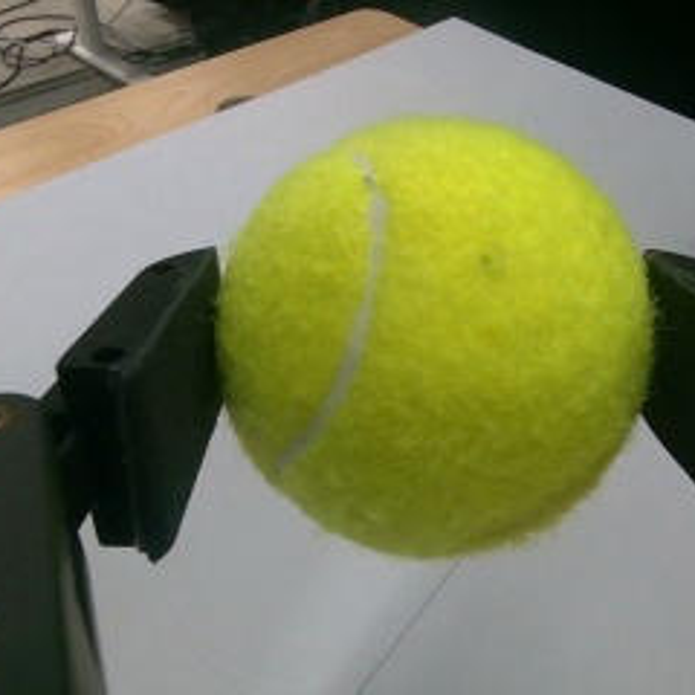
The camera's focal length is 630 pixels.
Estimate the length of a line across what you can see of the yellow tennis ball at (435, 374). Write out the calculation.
True size ≈ 5.4 cm
Endpoints: (435, 117), (435, 557)
Apparent size = 557 − 117 = 440 px
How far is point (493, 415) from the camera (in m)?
0.07
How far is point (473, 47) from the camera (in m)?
0.56
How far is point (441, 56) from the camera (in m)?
0.54
